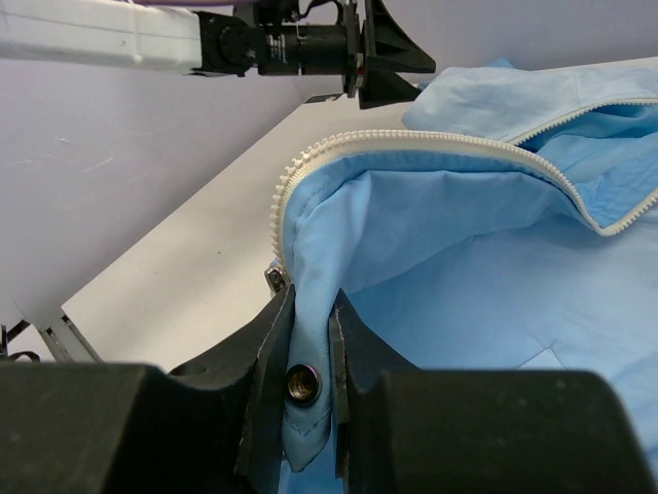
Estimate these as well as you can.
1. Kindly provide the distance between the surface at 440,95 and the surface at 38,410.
43.6 cm.
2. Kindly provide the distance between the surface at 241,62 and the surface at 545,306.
37.3 cm.
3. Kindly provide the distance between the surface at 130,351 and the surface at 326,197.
46.5 cm.
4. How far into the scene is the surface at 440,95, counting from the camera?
40.7 cm.
